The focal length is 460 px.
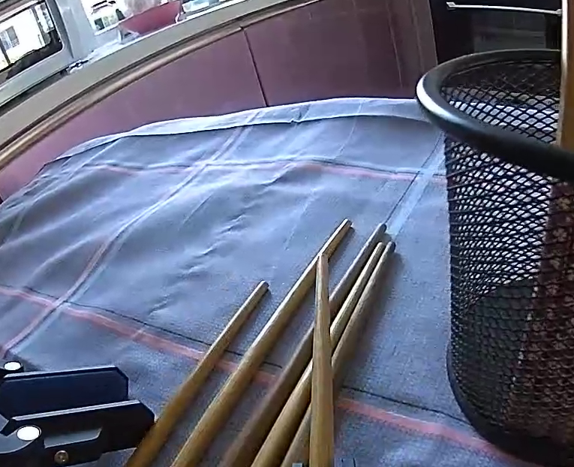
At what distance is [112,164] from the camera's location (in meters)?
0.40

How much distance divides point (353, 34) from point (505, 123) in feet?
5.48

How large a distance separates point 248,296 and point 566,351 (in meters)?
0.14

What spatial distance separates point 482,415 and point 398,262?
0.290ft

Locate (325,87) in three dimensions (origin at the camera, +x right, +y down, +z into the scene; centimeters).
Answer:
(11.6, -48.6, 146.1)

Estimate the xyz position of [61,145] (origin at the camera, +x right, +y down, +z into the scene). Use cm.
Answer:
(-37.2, -16.9, 70.3)

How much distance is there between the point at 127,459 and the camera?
14.6cm

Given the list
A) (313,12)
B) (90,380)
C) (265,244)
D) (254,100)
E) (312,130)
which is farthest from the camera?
(313,12)

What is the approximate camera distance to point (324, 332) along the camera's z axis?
0.16m

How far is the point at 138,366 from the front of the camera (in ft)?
0.61

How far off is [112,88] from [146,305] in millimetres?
689

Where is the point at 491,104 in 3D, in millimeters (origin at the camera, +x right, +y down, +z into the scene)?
(57, -40, 121)

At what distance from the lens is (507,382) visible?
0.347 ft

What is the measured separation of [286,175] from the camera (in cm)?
28.9

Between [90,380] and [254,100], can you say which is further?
[254,100]

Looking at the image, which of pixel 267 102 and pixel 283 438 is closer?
pixel 283 438

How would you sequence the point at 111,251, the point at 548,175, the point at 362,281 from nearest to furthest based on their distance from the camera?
the point at 548,175
the point at 362,281
the point at 111,251

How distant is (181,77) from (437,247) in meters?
0.85

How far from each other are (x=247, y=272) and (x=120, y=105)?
0.70 m

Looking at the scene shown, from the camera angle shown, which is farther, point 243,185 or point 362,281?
point 243,185

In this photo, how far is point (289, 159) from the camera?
30.5 centimetres

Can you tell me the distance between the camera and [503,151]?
7.1cm

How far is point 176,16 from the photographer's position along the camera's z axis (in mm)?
1097
